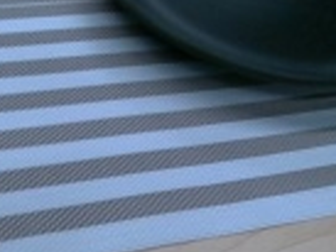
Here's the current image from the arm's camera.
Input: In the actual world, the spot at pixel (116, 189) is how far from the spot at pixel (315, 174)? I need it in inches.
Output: ~4in.
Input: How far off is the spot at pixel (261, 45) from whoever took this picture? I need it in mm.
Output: ~310mm.
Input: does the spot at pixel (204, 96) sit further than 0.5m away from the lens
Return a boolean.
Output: False
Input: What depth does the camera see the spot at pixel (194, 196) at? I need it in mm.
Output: ~235mm.
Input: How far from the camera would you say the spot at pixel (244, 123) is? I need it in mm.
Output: ~273mm.
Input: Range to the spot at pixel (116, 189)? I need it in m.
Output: ~0.23m.
